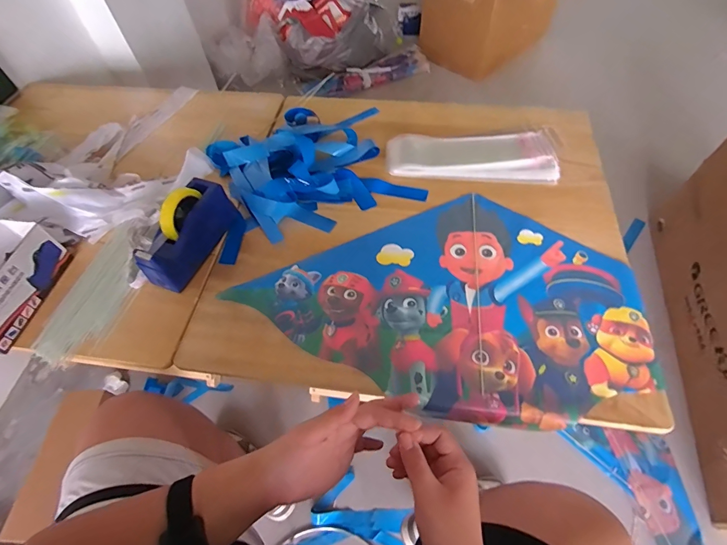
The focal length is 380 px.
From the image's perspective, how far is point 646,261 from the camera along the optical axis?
1.301 metres

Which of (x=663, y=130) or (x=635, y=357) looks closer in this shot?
(x=635, y=357)

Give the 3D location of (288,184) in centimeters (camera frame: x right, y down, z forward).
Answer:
(-15.5, -18.2, 79.2)

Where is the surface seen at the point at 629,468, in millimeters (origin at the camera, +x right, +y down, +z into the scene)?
(668, 491, 965)

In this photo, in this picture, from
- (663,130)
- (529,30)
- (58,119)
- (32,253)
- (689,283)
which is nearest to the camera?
(32,253)

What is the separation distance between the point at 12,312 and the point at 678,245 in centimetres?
166.4

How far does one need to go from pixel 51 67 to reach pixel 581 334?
5.147ft

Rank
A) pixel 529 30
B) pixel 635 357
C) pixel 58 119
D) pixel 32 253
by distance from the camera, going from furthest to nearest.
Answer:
1. pixel 529 30
2. pixel 58 119
3. pixel 32 253
4. pixel 635 357

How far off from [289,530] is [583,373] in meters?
0.766

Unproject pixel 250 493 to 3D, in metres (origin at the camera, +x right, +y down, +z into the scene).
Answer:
(-0.107, 0.209, 0.364)

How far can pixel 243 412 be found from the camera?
42.60 inches

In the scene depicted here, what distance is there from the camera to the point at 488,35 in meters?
1.731

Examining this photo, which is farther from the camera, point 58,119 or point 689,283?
point 689,283

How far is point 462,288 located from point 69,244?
2.534ft

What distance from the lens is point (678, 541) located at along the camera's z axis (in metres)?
0.878

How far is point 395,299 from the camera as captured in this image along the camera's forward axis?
2.241 ft

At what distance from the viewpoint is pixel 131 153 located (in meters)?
0.916

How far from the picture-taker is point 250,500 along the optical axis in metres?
0.365

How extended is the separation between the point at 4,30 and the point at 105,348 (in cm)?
95.5

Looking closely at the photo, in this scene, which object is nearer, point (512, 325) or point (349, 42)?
point (512, 325)

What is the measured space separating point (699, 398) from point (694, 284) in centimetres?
31.1

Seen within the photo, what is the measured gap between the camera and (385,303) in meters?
0.680

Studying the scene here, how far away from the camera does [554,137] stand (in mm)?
879
